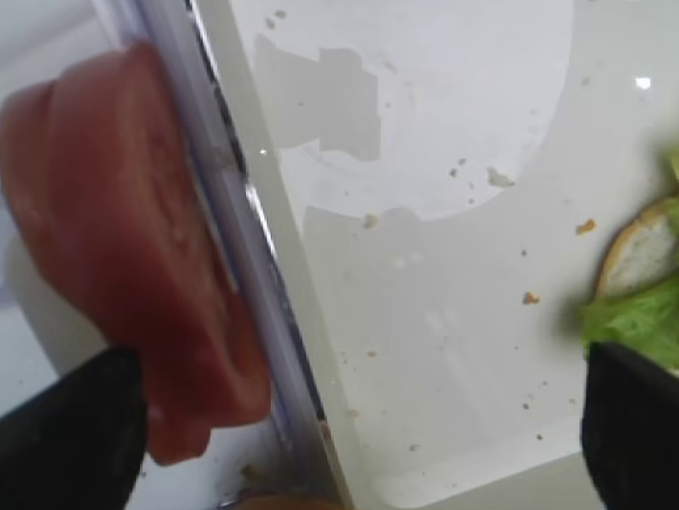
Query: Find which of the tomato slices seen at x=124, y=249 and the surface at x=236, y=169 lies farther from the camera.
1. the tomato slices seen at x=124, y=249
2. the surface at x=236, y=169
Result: 2.
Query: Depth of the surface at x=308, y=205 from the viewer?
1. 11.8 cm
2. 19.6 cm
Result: 2.
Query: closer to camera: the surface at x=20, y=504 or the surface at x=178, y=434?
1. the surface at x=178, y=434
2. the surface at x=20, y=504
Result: 2.
